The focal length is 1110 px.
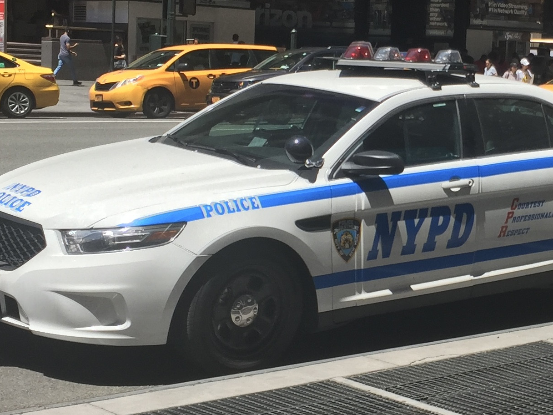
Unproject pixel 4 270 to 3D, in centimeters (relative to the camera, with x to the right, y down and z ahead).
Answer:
(-138, 32, 567)

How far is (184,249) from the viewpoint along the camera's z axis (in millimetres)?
5510

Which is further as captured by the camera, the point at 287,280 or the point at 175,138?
the point at 175,138

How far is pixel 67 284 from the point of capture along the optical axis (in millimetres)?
5436

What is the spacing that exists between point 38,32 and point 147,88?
2590 centimetres

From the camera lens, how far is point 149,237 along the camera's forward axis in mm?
5484

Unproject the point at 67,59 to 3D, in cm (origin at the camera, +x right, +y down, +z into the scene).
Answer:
(-635, -451, 3423)

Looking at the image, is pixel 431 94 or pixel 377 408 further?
pixel 431 94

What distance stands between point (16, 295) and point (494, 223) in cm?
284

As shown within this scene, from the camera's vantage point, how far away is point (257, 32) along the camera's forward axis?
4142 cm

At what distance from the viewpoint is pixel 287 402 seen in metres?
5.33

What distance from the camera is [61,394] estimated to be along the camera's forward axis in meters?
5.61

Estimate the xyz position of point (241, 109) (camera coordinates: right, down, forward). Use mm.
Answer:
(-216, -610, 6942)

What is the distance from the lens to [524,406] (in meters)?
5.26

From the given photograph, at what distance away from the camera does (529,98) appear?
699 cm

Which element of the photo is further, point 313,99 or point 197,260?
point 313,99

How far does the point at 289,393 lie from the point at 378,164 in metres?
1.36

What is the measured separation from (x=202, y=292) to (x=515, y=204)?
2205 mm

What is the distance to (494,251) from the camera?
6.69 m

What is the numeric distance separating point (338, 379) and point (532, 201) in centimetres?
192

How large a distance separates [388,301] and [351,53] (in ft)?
6.84
